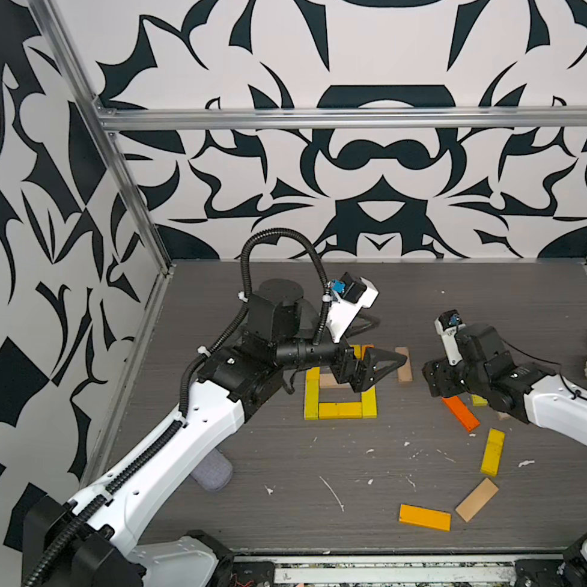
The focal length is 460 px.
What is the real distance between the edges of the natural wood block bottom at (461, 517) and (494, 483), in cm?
8.9
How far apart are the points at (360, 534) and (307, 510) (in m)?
0.107
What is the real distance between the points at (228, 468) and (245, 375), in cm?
40.7
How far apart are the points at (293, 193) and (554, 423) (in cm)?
79.5
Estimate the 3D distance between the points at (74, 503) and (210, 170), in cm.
81.1
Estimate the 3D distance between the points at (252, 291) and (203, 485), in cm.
47.4
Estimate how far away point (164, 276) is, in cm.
124.8
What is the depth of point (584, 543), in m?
0.658
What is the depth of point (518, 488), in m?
0.857
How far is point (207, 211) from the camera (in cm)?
114.6
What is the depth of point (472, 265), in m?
1.272
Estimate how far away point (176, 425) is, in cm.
47.3
